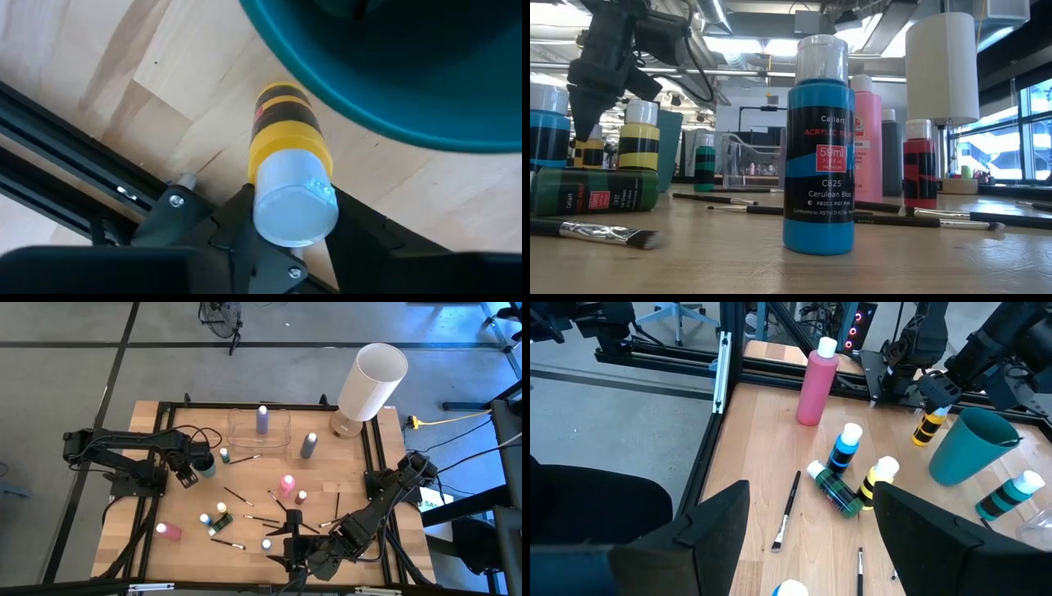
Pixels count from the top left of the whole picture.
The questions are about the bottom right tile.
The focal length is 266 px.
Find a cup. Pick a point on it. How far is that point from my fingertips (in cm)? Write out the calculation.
Where the fingertips would meet: at (815, 492), depth ≈ 10.9 cm
Cup: at (966, 449), depth ≈ 39.4 cm
Forward = object depth - fingertip depth = 39.4 - 10.9 = 28.5 cm
Right of the fingertips ≈ 25.5 cm
Down from the fingertips ≈ -1.5 cm
Straight-line distance = sqrt(forward^2 + right^2 + down^2) = sqrt(28.5^2 + 25.5^2 + (-1.5)^2) = 38.3 cm
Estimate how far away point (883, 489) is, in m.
0.097
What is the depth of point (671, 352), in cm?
58.0
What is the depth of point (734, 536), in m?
0.086
